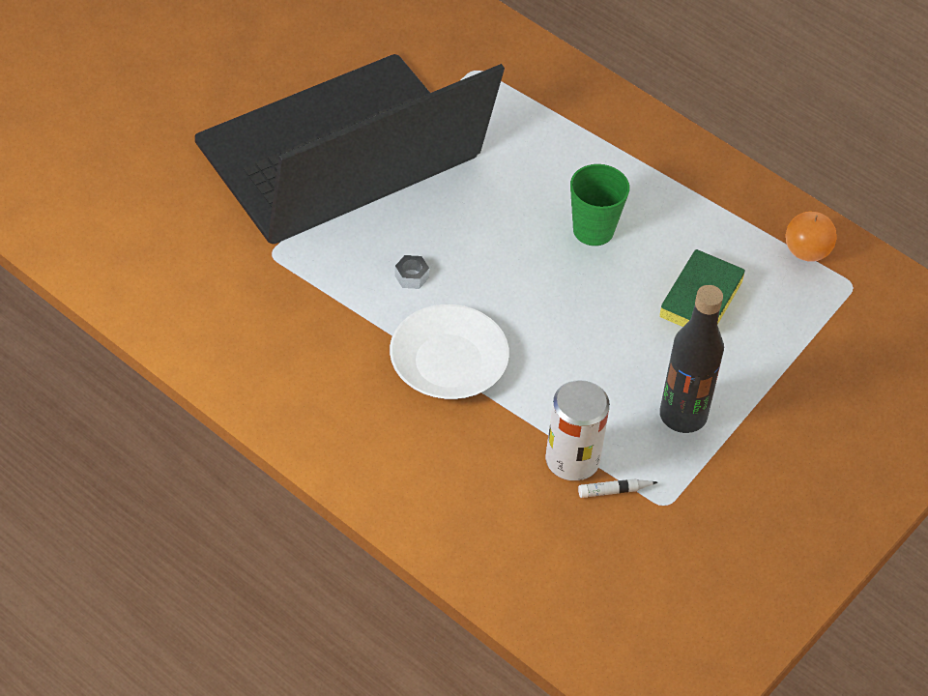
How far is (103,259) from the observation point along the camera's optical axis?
2.645 metres

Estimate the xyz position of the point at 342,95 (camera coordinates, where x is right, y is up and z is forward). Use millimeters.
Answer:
(-167, 348, 2828)

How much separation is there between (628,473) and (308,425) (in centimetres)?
39.2

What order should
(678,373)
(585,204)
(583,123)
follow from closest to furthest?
1. (678,373)
2. (585,204)
3. (583,123)

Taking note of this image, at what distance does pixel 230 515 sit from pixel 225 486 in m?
0.060

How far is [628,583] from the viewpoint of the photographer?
2384 millimetres

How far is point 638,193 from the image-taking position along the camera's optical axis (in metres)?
2.757

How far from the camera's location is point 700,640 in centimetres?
234.2

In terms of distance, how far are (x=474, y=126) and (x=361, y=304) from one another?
28.8 cm

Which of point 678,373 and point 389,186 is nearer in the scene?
point 678,373

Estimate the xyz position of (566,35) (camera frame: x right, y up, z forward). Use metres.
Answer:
(0.213, 0.646, 4.248)

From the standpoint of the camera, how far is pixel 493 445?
2495 mm

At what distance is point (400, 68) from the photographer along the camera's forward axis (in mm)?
2865

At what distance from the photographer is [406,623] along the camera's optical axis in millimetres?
3380

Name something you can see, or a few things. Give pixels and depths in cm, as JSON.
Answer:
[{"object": "laptop", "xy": [349, 153], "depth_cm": 257.1}, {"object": "sponge", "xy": [695, 277], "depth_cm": 263.9}]

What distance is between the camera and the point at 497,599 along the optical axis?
2363mm

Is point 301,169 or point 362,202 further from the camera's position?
point 362,202

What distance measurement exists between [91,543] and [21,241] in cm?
91.8
